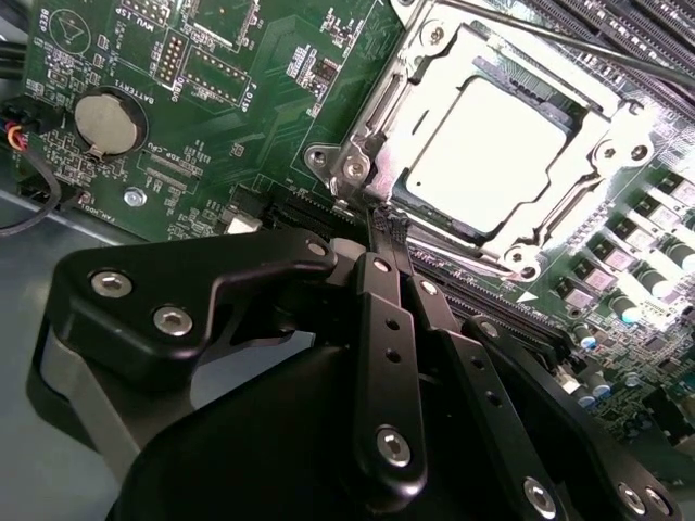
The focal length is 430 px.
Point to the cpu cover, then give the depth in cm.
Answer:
[375,117], 13.6 cm

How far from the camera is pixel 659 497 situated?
0.080 metres

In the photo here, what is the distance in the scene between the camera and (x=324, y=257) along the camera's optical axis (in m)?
0.112

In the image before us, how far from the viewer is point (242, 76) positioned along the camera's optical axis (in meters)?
0.136

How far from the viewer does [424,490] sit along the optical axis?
0.068 meters

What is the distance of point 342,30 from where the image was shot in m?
0.129

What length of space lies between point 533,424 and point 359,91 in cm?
10.7

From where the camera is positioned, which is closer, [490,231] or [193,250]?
[193,250]

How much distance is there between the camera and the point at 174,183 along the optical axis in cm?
15.5

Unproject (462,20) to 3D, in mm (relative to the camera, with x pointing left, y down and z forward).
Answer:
(-33, -68, 123)

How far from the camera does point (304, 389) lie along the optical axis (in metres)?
0.079

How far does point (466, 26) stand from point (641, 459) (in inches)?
8.65

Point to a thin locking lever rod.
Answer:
(564, 42)

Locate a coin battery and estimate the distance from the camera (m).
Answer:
[109, 119], 0.138 m

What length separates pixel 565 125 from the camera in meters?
0.138

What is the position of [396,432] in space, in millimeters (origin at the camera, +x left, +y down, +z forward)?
(-8, 28, 67)

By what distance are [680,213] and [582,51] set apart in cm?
7.4

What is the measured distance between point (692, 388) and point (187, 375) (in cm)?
22.9

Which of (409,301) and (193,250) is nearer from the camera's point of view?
(193,250)
